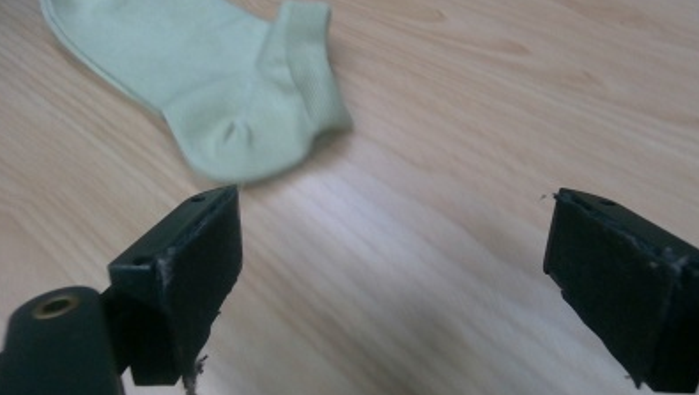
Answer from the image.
Give me the range from the camera to the ribbed cuff at 312,62. Use centimeters.
Answer: Approx. 17.4cm.
With point 469,326 as zero, what's the depth of point 87,193 in centimeters?
Answer: Approx. 3.1cm.
How far off is point 246,371 from whoever took this picture in centimeters?
Answer: Approx. 12.5cm.
Quick one: depth of point 218,321 in centimeters?
Answer: Approx. 13.3cm.
Estimate the camera's range to point 275,289. Use centimeters.
Answer: Approx. 13.8cm.
Point 427,248 is less than 24cm from camera, true?
Answer: Yep.
How much distance lies between the ribbed cuff at 312,62 and point 246,371, point to point in centimeters?
Answer: Approx. 12.8cm.
So how far away from us is point 345,55 in this picture in centimeters?
Answer: Approx. 20.1cm.
